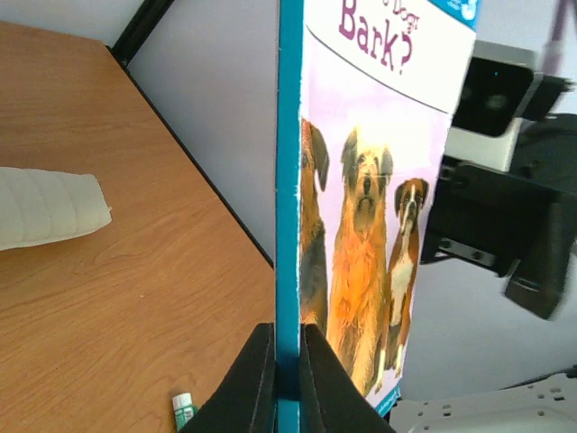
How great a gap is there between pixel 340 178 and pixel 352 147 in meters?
0.014

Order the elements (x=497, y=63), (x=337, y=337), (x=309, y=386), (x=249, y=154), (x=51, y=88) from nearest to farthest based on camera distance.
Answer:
(x=309, y=386)
(x=337, y=337)
(x=497, y=63)
(x=51, y=88)
(x=249, y=154)

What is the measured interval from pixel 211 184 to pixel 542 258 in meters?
0.653

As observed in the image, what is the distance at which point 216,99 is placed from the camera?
2.352 ft

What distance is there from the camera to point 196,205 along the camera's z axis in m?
0.614

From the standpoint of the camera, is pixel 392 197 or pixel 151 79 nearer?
pixel 392 197

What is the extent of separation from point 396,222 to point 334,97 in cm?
7.8

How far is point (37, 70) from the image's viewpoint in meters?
0.514

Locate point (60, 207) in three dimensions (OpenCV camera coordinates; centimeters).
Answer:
(-23.4, -1.2, 36.5)

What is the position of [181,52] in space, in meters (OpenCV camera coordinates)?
(-0.211, -0.338, 0.715)

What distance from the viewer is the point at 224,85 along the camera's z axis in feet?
2.311

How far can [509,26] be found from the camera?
53.1 centimetres

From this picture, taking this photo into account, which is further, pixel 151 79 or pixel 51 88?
pixel 151 79

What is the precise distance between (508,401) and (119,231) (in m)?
0.490

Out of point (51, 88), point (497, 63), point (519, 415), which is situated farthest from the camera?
point (51, 88)

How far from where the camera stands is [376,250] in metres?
0.156

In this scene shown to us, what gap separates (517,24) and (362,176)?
1.890ft

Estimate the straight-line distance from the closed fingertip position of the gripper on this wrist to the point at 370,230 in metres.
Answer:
0.071

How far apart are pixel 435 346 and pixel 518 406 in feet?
1.232

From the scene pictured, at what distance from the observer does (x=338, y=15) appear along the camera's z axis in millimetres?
108

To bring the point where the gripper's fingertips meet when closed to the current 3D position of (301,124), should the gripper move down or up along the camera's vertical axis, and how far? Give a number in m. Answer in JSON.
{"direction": "up", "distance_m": 0.056}

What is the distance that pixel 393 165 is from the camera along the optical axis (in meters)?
0.157

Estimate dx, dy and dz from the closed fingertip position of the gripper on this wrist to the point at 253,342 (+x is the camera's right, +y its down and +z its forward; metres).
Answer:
(-0.008, -0.007, -0.017)

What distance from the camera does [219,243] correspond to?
0.605 meters

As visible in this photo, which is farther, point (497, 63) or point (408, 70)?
point (497, 63)

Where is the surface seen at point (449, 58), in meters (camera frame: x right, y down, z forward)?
(0.079, -0.077, 0.167)

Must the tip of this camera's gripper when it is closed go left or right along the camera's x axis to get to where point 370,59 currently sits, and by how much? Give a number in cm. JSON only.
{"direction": "right", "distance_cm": 3.0}
